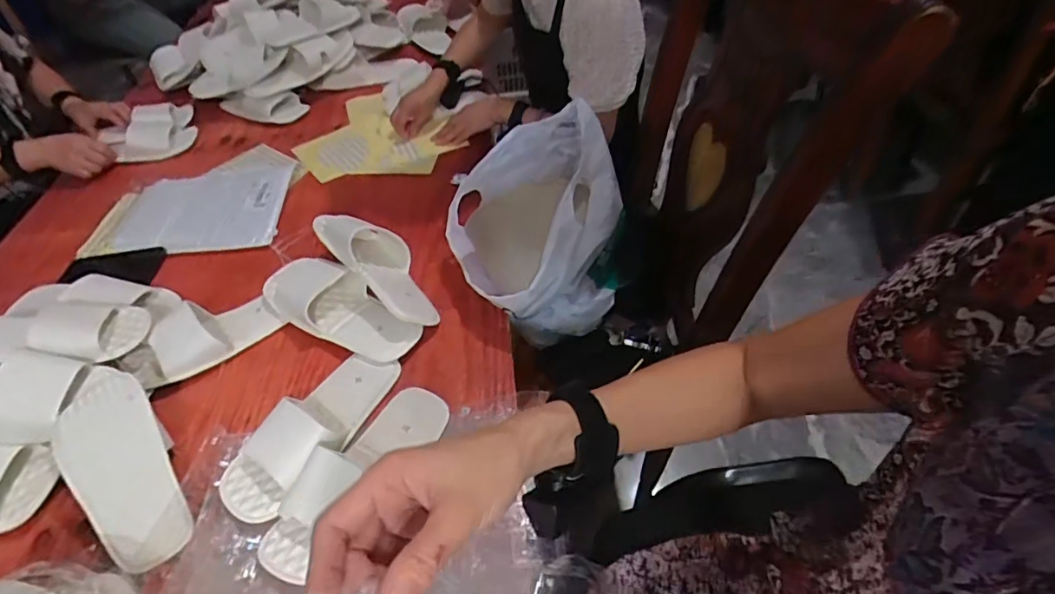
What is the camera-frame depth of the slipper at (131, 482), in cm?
62.6
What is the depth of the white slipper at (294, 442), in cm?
64.5
